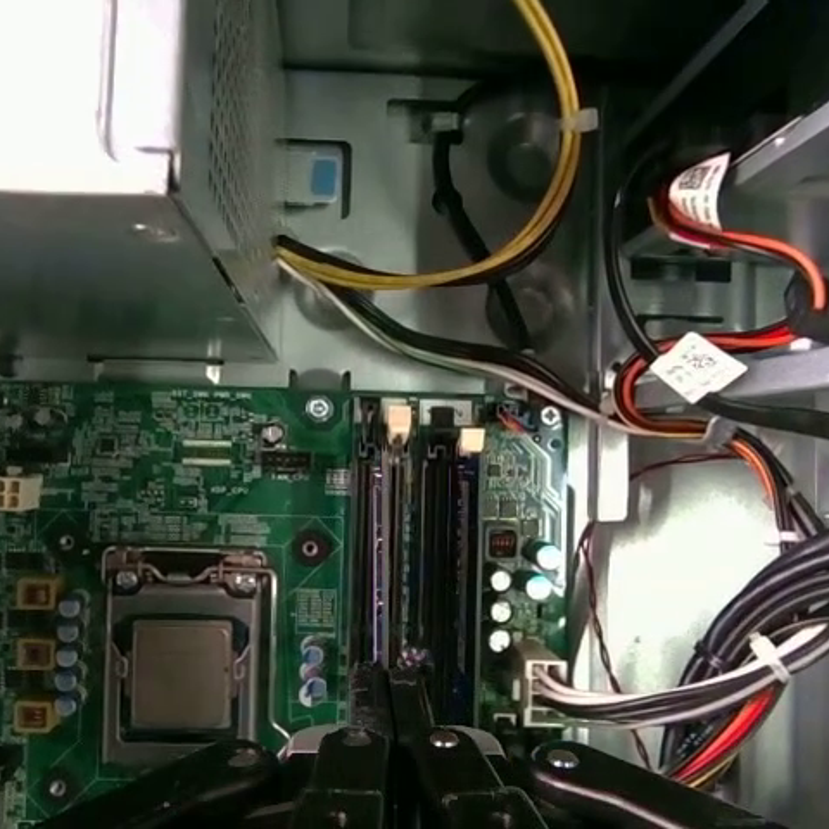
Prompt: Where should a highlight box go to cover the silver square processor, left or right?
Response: left

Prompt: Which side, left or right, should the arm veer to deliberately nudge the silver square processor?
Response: left

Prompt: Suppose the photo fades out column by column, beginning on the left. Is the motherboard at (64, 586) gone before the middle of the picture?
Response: yes

